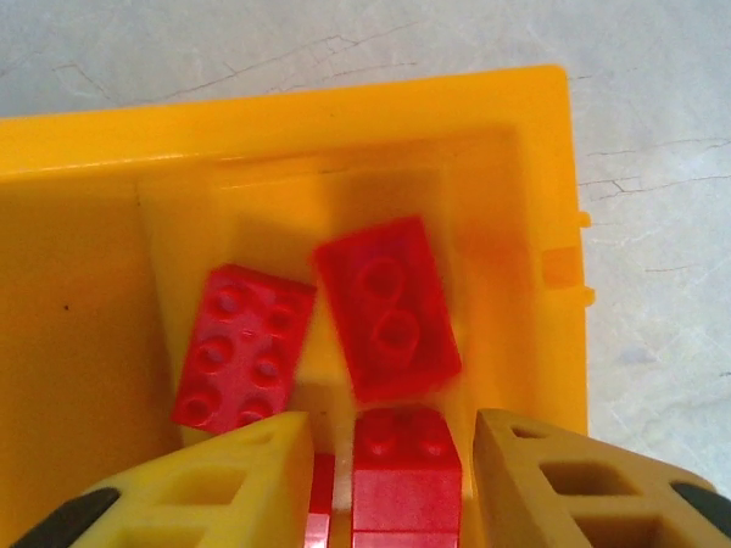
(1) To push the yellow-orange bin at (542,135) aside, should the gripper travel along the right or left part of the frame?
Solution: right
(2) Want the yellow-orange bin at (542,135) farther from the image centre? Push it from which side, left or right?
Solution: left
